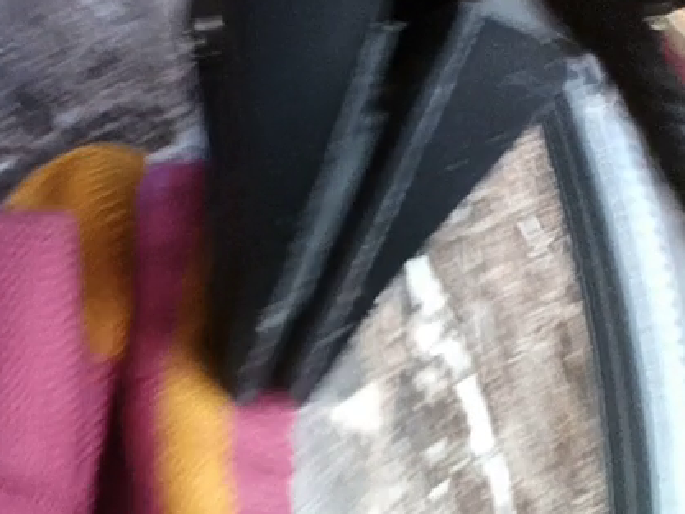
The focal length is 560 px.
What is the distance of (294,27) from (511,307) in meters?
0.154

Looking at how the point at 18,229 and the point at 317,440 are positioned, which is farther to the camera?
the point at 317,440

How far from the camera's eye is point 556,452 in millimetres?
186

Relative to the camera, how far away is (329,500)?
0.413ft

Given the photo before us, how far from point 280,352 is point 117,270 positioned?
3.2 cm

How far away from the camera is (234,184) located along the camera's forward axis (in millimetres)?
70

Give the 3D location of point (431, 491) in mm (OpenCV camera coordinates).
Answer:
(25, 64, 146)

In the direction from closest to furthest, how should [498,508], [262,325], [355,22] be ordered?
[355,22] < [262,325] < [498,508]

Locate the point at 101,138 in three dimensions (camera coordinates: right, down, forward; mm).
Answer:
(-55, -27, 119)

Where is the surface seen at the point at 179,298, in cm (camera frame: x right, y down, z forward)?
(-2.7, 0.7, 9.2)

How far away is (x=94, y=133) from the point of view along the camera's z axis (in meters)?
0.118

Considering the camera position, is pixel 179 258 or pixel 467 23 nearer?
pixel 467 23

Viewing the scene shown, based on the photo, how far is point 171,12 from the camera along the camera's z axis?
0.143 m

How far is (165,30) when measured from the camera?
139mm

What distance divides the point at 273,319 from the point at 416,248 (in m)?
0.024

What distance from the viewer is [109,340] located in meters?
0.090

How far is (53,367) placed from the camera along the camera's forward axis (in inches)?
2.97

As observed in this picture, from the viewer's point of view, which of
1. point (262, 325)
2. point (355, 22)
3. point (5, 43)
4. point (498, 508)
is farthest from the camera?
point (498, 508)

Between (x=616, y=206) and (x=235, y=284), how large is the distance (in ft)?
0.848

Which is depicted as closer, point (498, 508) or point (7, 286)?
point (7, 286)

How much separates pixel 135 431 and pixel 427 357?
0.095 m

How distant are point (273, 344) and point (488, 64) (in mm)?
52

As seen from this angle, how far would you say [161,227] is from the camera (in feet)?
0.315
